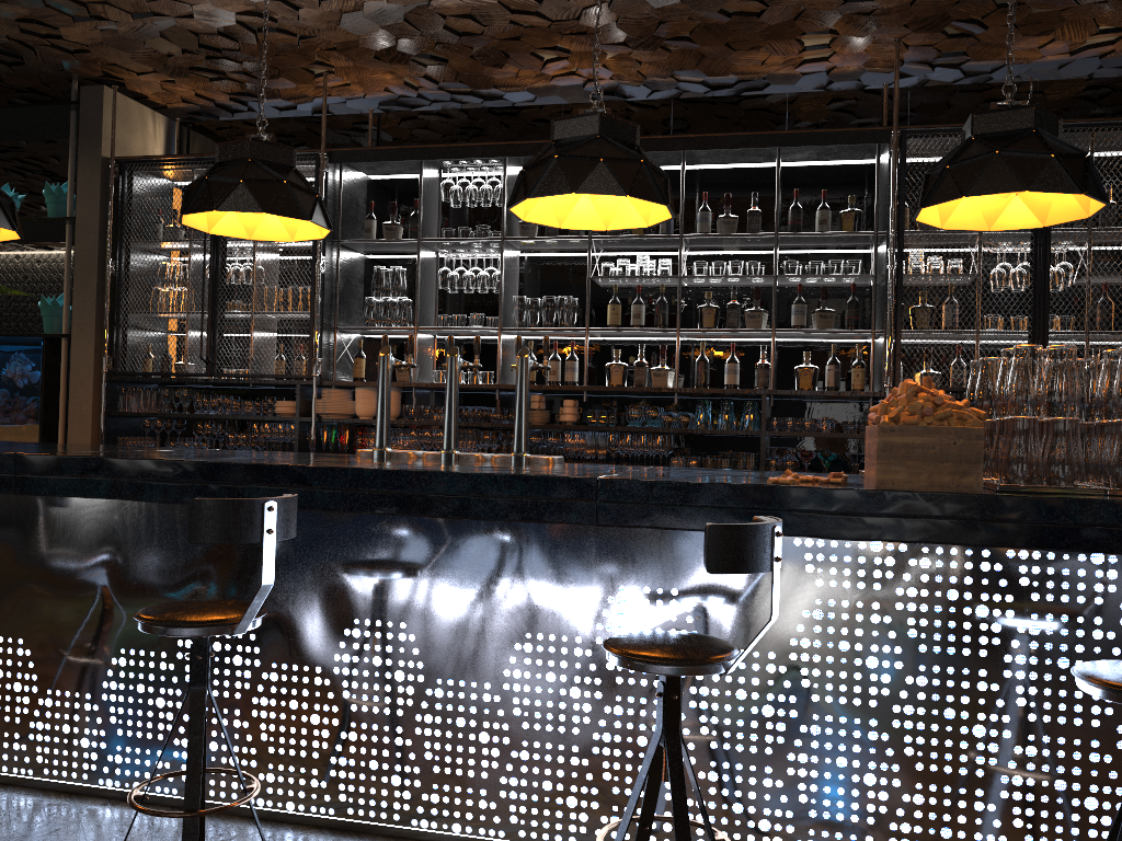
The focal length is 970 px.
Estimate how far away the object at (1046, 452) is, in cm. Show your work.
Opposite edges: (1047, 419), (1048, 484)
Actual span: about 19.1 cm
Span in pixels = sqrt((1048 - 1047)^2 + (484 - 419)^2) = 65 px
Depth = focal length * actual span / span in pixels = 970 * 19.1 / 65 = 285.0 cm
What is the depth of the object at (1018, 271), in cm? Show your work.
Opposite edges: (1019, 250), (1018, 292)
Actual span: about 24.5 cm
Span in pixels = sqrt((1019 - 1018)^2 + (292 - 250)^2) = 42 px
Depth = focal length * actual span / span in pixels = 970 * 24.5 / 42 = 565.8 cm
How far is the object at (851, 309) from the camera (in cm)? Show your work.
Opposite edges: (854, 283), (852, 329)
Actual span: about 28.0 cm
Span in pixels = sqrt((854 - 852)^2 + (329 - 283)^2) = 46 px
Depth = focal length * actual span / span in pixels = 970 * 28.0 / 46 = 590.4 cm
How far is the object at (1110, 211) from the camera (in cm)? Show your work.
Opposite edges: (1108, 184), (1108, 228)
Actual span: about 25.1 cm
Span in pixels = 228 - 184 = 44 px
Depth = focal length * actual span / span in pixels = 970 * 25.1 / 44 = 553.3 cm
